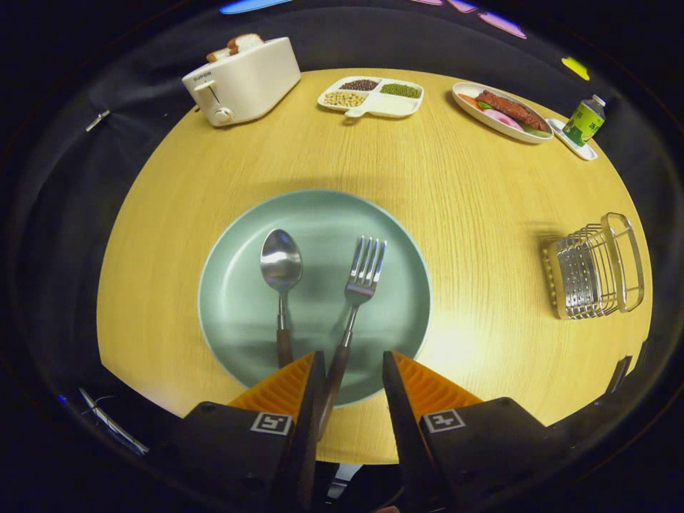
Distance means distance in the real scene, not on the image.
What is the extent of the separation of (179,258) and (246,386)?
0.620 ft

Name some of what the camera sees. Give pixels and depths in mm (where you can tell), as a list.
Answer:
- green can [583,121]
- steel spoon [281,267]: 199 mm
- wire cutlery holder [594,267]
- steel fork [363,274]: 188 mm
- round pale green plate [234,313]: 191 mm
- white toaster [241,82]

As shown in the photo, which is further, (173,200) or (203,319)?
(173,200)

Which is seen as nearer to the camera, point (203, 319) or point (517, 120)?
point (203, 319)

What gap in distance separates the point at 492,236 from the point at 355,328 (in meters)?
0.172

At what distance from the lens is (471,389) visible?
0.150 meters

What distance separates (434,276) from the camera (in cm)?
19.7

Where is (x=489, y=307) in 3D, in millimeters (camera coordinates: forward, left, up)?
(177, -133, -52)

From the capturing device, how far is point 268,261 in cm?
20.0

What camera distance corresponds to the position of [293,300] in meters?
0.196

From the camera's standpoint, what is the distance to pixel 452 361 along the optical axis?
0.539ft

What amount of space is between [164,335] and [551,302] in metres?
0.435

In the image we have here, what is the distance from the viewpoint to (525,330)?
0.530 feet

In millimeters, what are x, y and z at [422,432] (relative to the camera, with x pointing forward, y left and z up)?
(57, -28, -72)

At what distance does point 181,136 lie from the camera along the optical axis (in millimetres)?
354

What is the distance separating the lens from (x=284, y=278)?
0.648ft

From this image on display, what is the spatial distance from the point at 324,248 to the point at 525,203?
0.246 metres

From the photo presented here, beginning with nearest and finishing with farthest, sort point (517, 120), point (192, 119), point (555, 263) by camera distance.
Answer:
1. point (555, 263)
2. point (517, 120)
3. point (192, 119)
